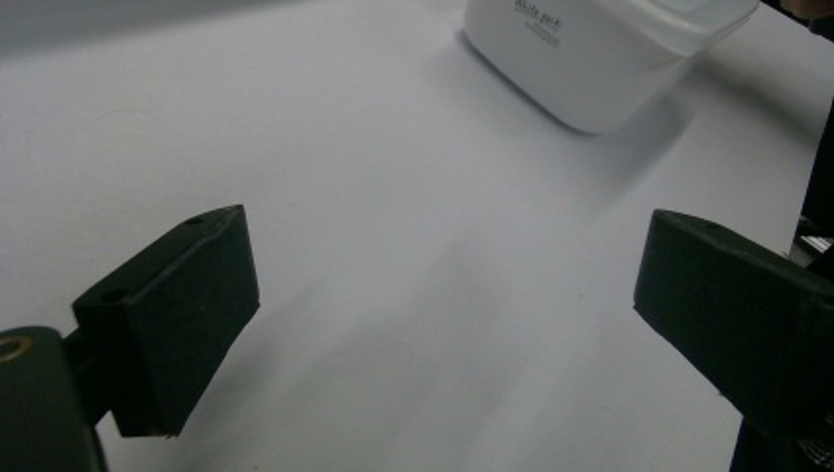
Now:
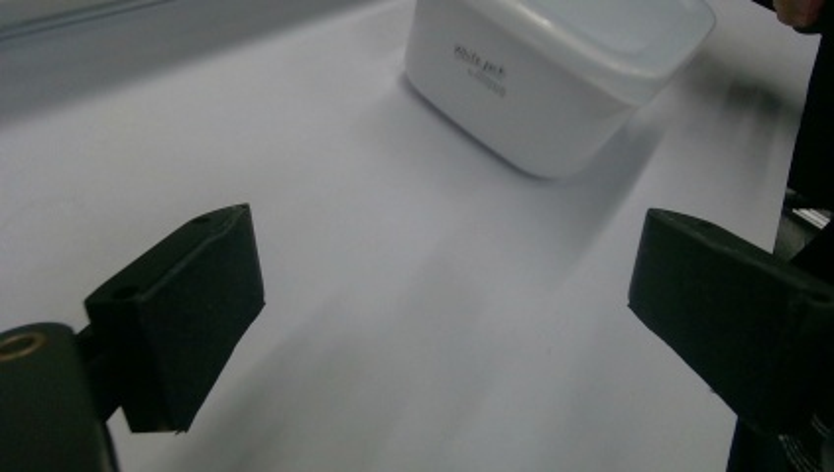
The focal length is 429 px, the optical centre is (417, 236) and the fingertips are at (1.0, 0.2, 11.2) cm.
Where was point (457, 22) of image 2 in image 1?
out of view
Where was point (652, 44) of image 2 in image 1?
[701, 8]
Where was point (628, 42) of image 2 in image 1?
[680, 5]
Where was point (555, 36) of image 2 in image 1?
out of view
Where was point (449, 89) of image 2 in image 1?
[505, 43]
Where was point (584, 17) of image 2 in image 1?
out of view
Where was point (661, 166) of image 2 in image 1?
[692, 141]
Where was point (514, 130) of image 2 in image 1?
[562, 84]
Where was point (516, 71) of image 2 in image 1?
[572, 23]
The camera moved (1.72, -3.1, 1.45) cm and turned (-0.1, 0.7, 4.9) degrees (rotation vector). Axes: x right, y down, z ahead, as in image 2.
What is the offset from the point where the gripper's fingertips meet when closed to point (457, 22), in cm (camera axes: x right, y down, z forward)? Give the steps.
Same point in image 1: out of view, so can't triangulate
Estimated depth ≈ 16.8 cm
Right of the camera = (x − centre x) × depth ÷ focal length = (457 − 417) × 16.8 ÷ 429 = 1.6 cm
Down from the camera = (y − centre y) × depth ÷ focal length = (22 − 236) × 16.8 ÷ 429 = -8.4 cm
From the fingertips = (right, down, depth) − fingertips = (1.6, -8.4, 16.8) − (1.0, 0.2, 11.2) = (0.6, -8.6, 5.6) cm
Between the fingers? no
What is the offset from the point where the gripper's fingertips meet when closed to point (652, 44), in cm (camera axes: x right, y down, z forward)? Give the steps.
Same point in image 1: (701, 8)
Lens distortion: small
Without the rotation = (701, 8) rotated by (0.1, -0.7, -4.9) degrees = (673, -14)
Shift in y = -14 − 44 = -58 px
Pixels from centre = -14 − 236 = -250 px
Depth = (focal length × move down − pixels from centre × move ahead) ÷ shift = (429 × (-3.1) − (-250) × 1.45) ÷ (-58) = (-1329.9 − (-362.5)) ÷ (-58) = -967.4 ÷ (-58) = 16.7 cm
Right of the camera ≈ 9.3 cm
Down from the camera ≈ -7.6 cm
From the fingertips = (right, down, depth) − fingertips = (9.3, -7.6, 16.7) − (1.0, 0.2, 11.2) = (8.3, -7.8, 5.5) cm
Between the fingers? no
